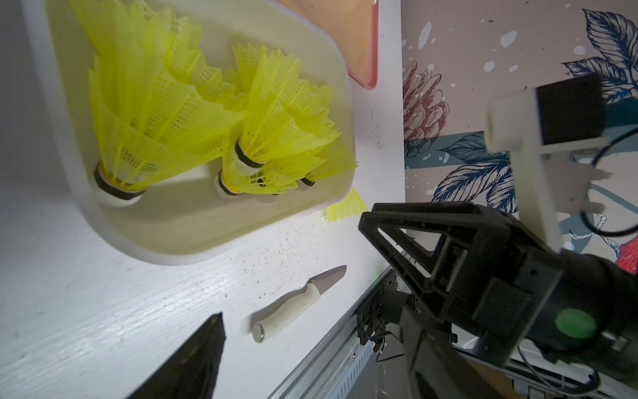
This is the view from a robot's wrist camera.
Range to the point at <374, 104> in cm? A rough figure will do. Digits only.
48

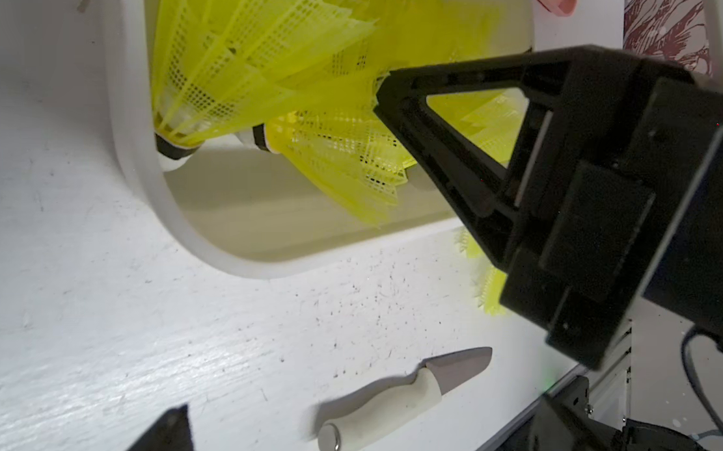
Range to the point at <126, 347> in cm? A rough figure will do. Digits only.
18

